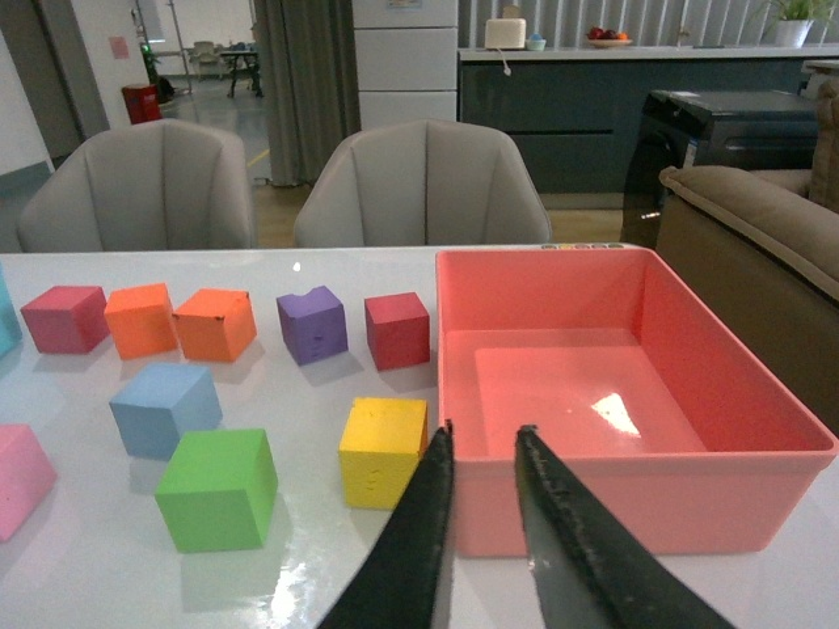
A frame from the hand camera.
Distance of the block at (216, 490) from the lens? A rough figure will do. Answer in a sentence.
In this image, the depth of the block at (216, 490) is roughly 35 cm.
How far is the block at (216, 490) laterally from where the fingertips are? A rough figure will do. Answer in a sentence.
The left/right displacement of the block at (216, 490) relative to the tool tip is 14 cm to the left.
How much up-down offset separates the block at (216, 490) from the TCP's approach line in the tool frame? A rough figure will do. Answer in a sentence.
In the wrist camera image, the vertical offset of the block at (216, 490) from the gripper's pointing line is 20 cm down.
